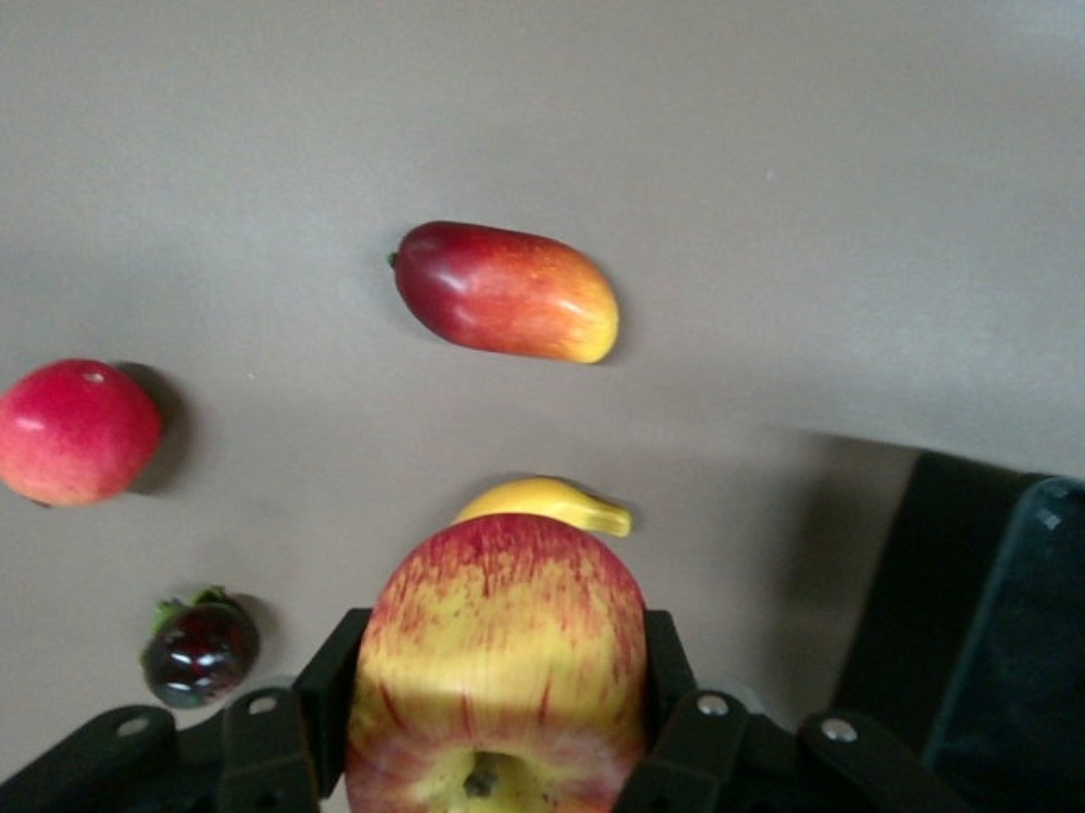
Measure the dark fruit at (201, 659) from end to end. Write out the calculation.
Physical size ~ 5.9 cm
Edges: (188, 603), (213, 704)
Apparent size = sqrt((213 - 188)**2 + (704 - 603)**2) = 104 px
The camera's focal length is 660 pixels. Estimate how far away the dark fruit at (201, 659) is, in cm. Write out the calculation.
Depth = focal length * physical size / apparent size = 660 * 5.9 / 104 = 37.4 cm
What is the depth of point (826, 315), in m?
0.373
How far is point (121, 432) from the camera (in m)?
0.346
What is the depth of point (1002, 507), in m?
0.289
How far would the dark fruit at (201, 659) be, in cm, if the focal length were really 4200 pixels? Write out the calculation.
Depth = focal length * physical size / apparent size = 4200 * 5.9 / 104 = 238.3 cm
